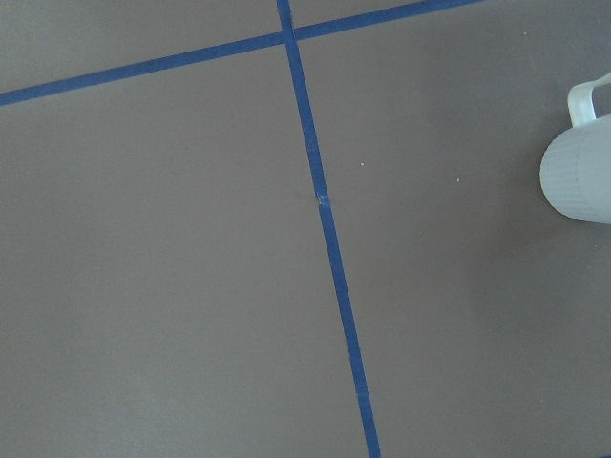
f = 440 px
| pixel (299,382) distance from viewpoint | 37.3 centimetres |
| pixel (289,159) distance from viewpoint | 36.4 centimetres |
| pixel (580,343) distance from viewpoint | 36.7 centimetres |
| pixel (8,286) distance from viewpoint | 37.4 centimetres |
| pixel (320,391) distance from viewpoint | 37.3 centimetres |
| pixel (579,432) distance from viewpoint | 37.1 centimetres |
